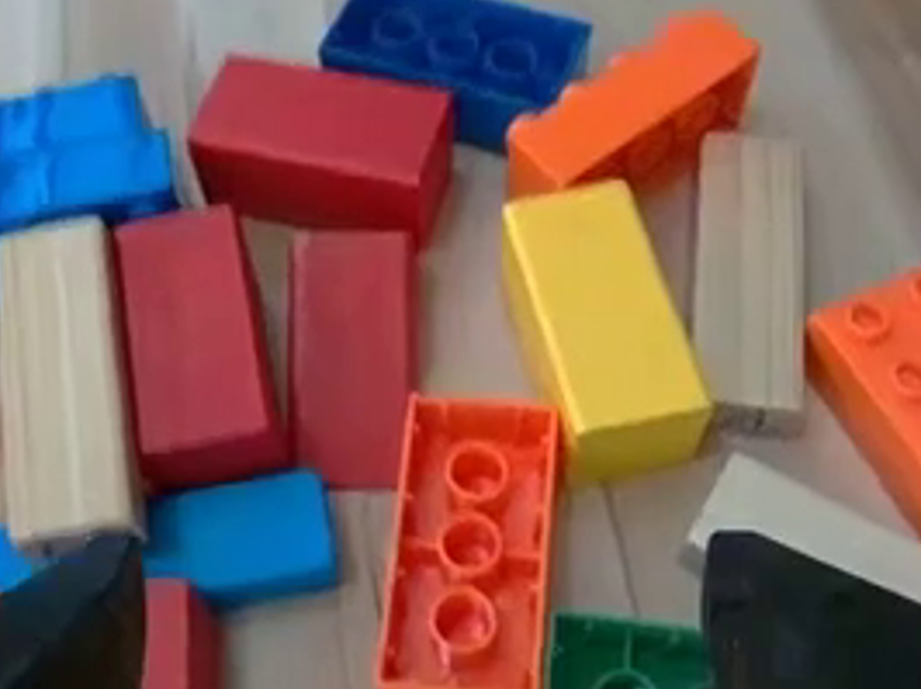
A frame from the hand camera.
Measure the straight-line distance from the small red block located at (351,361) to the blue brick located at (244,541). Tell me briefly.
roughly 4.9 cm

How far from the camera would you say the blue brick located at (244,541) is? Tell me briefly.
Its depth is about 24.2 cm.

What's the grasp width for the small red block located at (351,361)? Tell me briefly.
2.9 cm or so.

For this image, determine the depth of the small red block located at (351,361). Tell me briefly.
The camera is 26.0 cm from the small red block located at (351,361).

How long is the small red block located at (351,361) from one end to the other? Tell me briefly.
It's about 5.9 cm long.

